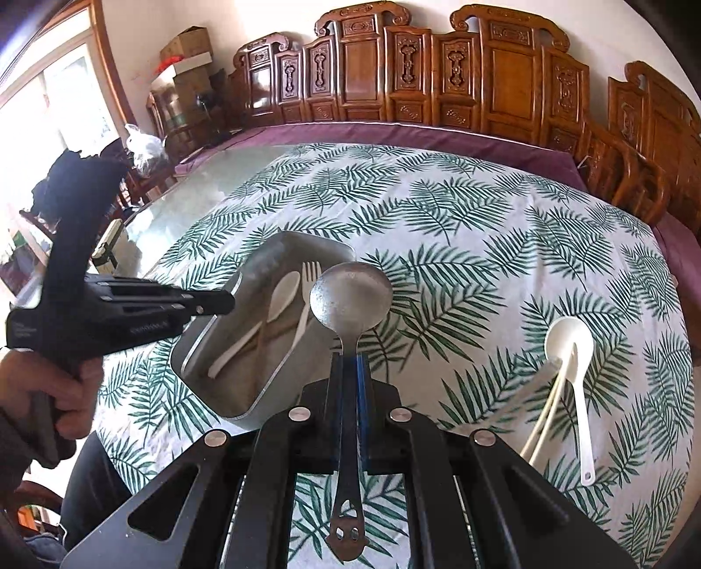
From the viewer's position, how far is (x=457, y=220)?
36.5 cm

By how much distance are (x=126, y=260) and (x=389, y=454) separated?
696mm

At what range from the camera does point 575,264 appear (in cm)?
28.0

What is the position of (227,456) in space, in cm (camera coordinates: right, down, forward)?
(-3.5, 4.6, 6.1)

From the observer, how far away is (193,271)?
389 mm

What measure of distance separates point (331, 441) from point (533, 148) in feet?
3.87

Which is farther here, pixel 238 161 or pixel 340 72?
pixel 340 72

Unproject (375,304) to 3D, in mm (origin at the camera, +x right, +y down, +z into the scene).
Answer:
(13, 4, 135)

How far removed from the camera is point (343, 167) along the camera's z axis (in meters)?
0.53

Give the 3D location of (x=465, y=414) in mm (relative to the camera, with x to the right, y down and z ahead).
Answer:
(102, 104, 205)

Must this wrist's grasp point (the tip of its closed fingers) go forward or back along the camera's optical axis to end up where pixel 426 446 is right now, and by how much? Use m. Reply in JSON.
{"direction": "back", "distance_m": 0.064}

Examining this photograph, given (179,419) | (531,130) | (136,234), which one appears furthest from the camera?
(531,130)

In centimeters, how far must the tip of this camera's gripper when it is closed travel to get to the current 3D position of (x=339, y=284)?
4.4

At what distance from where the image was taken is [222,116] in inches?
55.60

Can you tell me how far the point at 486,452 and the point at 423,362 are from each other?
187 mm

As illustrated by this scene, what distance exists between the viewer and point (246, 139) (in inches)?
50.27

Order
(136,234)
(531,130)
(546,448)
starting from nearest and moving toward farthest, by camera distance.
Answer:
(546,448) → (136,234) → (531,130)

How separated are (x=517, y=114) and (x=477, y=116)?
0.592 feet

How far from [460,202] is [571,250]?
19.7 centimetres

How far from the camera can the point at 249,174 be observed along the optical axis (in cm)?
60.4

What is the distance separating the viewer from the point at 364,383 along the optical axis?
0.319 feet

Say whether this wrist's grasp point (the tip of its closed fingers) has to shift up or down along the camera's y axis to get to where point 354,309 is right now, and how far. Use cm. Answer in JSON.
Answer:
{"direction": "up", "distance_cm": 3.0}

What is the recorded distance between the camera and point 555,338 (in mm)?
210

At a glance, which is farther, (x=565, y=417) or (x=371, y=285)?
(x=565, y=417)

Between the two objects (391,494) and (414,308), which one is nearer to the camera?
(391,494)

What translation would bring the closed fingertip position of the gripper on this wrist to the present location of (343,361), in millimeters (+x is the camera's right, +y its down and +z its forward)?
(-4, -8, -14)

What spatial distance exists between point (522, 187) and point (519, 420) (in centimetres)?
42.4
